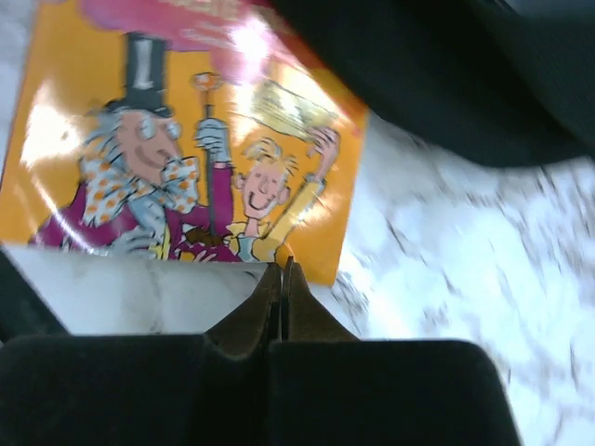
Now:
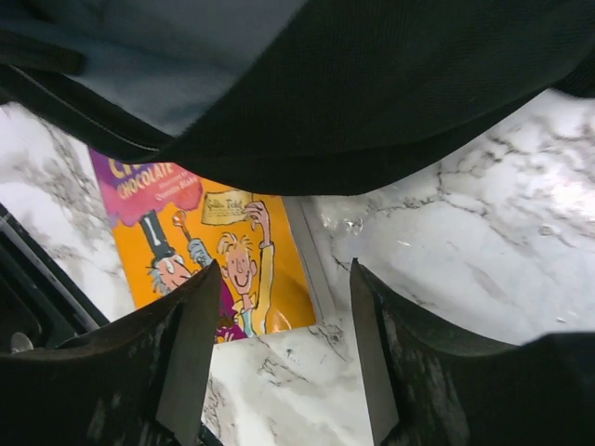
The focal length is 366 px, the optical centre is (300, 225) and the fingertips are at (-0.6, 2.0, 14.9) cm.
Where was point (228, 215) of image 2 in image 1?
[285, 122]
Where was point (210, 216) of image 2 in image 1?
[259, 108]
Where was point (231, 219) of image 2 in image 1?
[287, 129]
